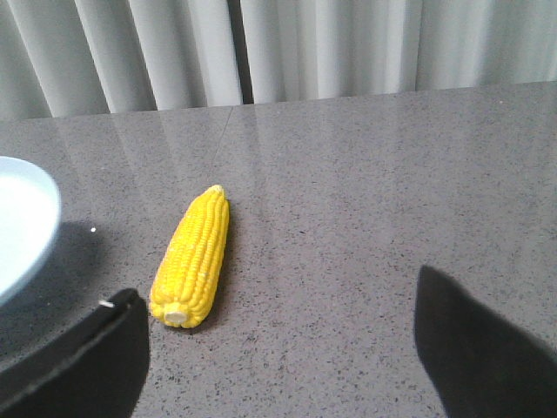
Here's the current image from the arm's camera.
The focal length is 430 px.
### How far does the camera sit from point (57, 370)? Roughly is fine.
That's 8 cm.

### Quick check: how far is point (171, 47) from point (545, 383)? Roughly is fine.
It comes to 75 cm.

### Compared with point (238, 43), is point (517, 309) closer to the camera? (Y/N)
Y

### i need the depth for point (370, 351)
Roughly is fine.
Somewhere near 32 cm.

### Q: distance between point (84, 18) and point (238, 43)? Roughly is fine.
That's roughly 24 cm.

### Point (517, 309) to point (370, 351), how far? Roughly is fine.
About 12 cm, straight-line.

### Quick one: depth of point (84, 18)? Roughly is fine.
Maybe 68 cm.

